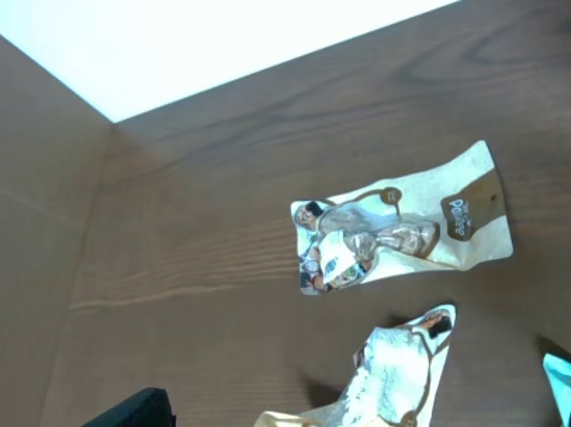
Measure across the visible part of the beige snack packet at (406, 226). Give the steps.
True size ≈ 21.5 cm
Opposite edges: (299, 261), (503, 196)
Size in pixels = √((503 − 299)² + (261 − 196)²) = 214 px
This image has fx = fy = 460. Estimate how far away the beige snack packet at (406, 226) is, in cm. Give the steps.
Depth = focal length × true size / size in pixels = 460 × 21.5 / 214 = 46.2 cm
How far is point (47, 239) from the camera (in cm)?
65.8
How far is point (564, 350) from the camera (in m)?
0.387
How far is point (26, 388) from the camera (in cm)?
59.5
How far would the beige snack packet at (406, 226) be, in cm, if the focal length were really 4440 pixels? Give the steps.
Depth = focal length × true size / size in pixels = 4440 × 21.5 / 214 = 446.1 cm
